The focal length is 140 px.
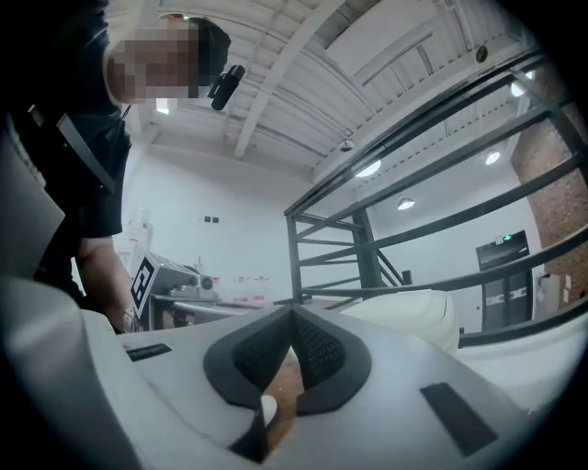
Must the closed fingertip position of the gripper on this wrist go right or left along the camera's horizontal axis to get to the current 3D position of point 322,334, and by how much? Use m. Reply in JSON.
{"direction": "right", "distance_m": 0.024}

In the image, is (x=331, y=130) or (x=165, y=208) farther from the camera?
(x=331, y=130)

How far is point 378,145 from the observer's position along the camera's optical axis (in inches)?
21.22

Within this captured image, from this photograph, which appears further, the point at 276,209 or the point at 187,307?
the point at 276,209

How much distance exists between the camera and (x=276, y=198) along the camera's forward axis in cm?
305.1

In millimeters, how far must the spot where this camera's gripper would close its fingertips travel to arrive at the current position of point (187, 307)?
103

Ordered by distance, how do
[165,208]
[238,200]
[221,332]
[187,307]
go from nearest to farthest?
[221,332]
[187,307]
[165,208]
[238,200]

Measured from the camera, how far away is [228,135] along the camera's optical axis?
2.483m

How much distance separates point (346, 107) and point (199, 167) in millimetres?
3222

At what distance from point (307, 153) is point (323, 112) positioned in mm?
1131

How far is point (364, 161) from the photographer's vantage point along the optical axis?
60.1 centimetres

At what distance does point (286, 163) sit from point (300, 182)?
2.154ft

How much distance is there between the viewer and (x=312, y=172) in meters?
3.849

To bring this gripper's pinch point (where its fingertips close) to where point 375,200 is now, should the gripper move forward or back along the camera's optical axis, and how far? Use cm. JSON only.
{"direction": "forward", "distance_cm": 45.4}

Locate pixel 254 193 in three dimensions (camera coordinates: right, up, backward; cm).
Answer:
(-82.5, 84.7, -280.7)

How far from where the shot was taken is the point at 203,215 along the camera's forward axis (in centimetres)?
217.5

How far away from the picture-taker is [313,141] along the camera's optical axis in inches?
116.68

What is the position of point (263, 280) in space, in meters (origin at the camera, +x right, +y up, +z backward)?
(-0.526, -0.826, -2.338)

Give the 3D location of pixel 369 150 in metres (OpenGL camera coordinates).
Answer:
(0.373, 0.407, -0.568)

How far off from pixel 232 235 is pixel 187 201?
40.54 inches

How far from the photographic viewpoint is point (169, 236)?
1795 mm

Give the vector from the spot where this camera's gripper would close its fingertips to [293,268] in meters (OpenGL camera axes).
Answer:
(0.009, -0.221, -0.955)

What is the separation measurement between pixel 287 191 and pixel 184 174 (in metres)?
2.242

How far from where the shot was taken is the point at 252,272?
2.297 metres

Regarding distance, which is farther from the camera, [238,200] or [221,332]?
[238,200]

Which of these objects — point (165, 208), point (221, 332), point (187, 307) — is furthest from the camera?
point (165, 208)

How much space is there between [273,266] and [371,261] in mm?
1684
